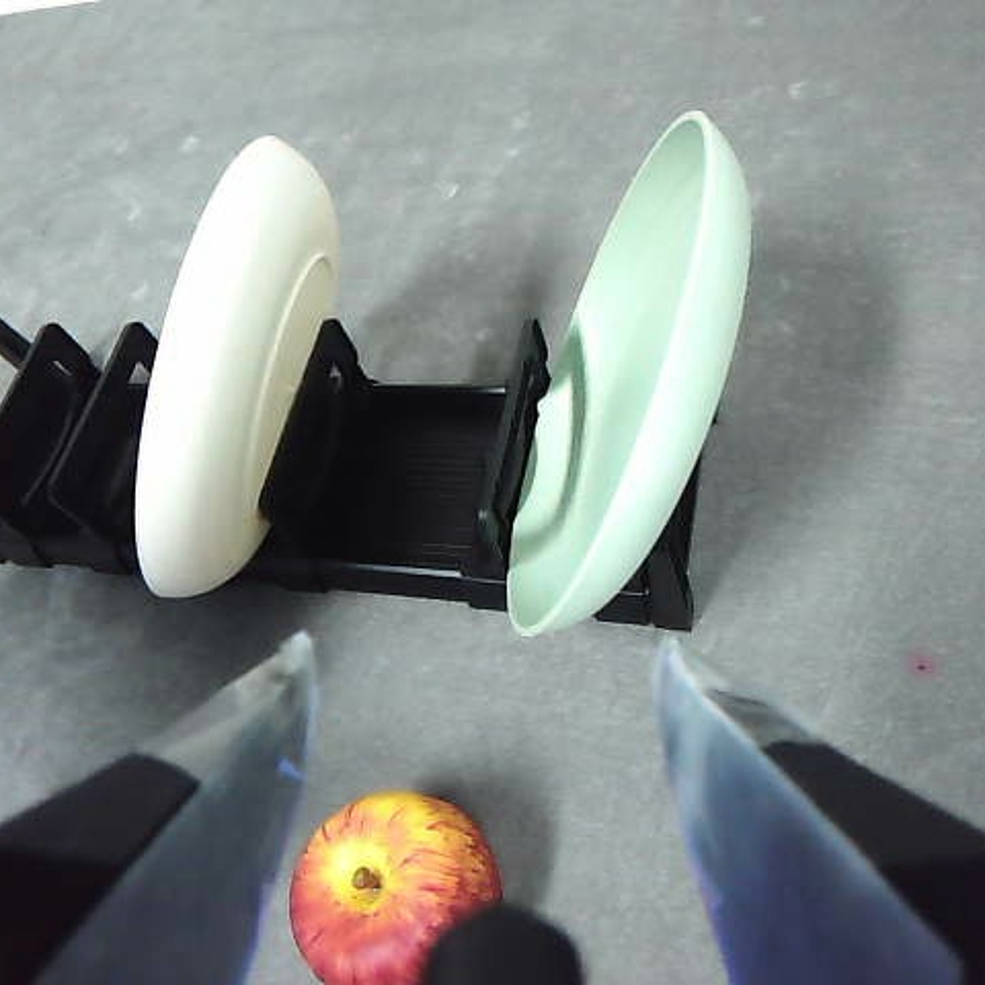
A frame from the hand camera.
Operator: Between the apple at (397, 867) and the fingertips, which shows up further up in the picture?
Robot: The fingertips
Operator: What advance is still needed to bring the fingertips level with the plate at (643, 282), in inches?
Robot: 11.2 in
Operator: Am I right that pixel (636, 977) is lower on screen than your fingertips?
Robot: Yes
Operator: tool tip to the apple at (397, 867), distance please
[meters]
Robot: 0.209 m
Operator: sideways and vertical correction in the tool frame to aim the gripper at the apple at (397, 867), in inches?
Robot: Left: 1.2 in, then down: 6.3 in
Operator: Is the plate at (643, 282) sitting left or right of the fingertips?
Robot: Right
